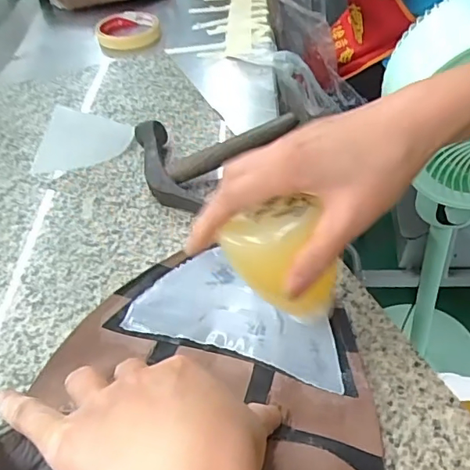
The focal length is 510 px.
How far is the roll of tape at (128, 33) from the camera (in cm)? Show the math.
Edge pixels: (96, 37), (159, 24)
Actual size ≈ 9.1 cm
Apparent size = √((159 - 96)² + (37 - 24)²) = 64 px
Depth = focal length × actual size / apparent size = 510 × 9.1 / 64 = 72.5 cm
